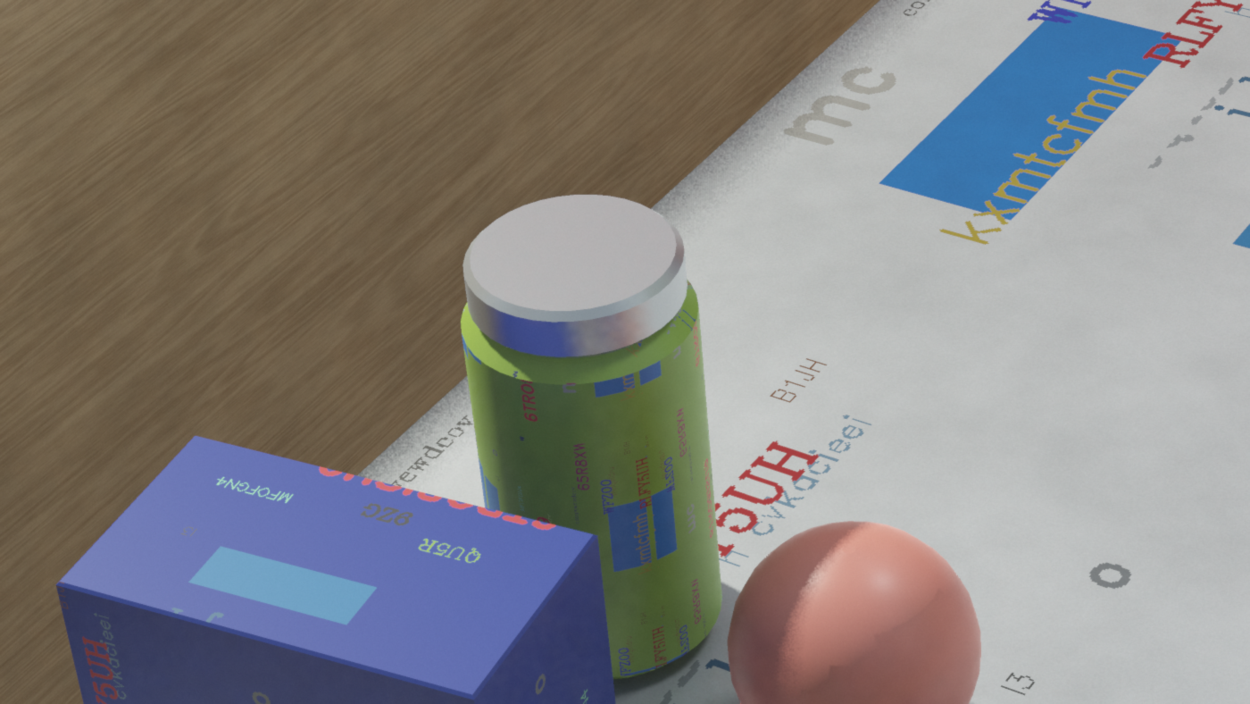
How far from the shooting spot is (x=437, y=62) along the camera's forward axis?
1.38 meters

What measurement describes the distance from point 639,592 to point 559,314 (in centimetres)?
9.3

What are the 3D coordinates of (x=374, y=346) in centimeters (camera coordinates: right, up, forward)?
(-10.6, 0.2, 140.0)

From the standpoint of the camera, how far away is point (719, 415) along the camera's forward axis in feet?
3.32

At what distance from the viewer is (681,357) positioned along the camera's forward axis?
86.3 cm

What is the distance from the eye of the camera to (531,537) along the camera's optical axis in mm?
835

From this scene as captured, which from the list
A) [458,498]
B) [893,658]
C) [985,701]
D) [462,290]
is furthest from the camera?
[462,290]

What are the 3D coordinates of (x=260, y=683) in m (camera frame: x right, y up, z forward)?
(-0.091, -0.082, 0.821)

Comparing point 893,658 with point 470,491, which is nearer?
point 893,658

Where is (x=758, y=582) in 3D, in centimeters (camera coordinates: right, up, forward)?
(3.5, -6.0, 85.7)

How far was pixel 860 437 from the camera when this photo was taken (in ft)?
3.27

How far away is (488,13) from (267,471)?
0.57 m

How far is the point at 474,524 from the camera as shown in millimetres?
841

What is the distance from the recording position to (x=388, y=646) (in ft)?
2.64

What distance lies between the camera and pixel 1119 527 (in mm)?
952

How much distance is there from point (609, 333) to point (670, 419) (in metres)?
0.04

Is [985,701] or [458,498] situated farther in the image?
[458,498]

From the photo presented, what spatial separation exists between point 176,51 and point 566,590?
470 mm

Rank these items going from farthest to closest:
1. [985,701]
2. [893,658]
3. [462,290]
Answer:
[462,290] → [985,701] → [893,658]

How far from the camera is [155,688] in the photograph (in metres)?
0.84

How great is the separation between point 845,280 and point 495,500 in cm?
21.4

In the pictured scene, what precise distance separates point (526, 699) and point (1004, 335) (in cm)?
27.6

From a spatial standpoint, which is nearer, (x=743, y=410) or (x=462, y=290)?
(x=743, y=410)
